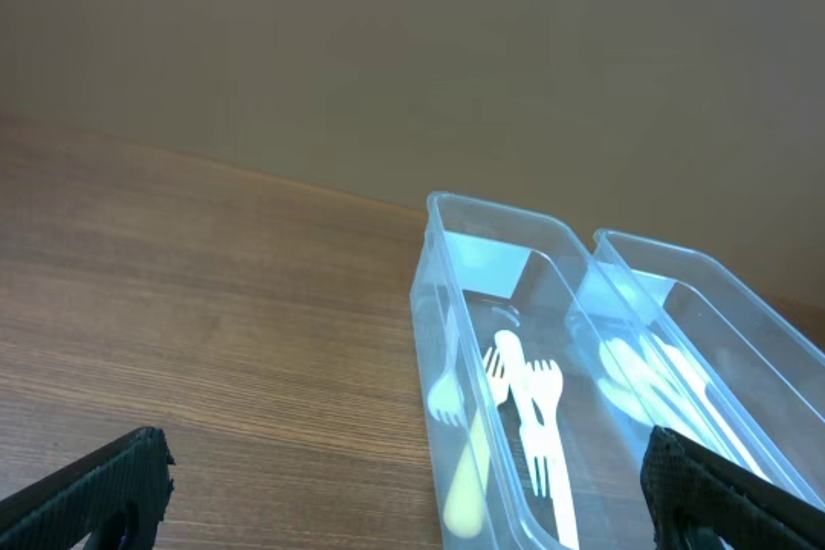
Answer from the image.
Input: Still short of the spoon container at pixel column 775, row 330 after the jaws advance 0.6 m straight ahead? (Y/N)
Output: N
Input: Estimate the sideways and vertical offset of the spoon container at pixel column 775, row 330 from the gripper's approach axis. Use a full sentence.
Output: The in-plane displacement from the gripper axis to the spoon container at pixel column 775, row 330 amounts to 29.7 cm right and 14.3 cm down.
